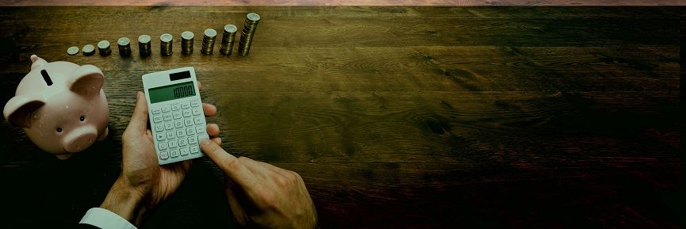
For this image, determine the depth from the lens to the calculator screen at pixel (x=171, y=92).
0.617 meters.
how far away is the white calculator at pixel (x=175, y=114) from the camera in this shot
0.608 meters.
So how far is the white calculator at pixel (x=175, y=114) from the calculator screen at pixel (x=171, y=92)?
0.031 meters.
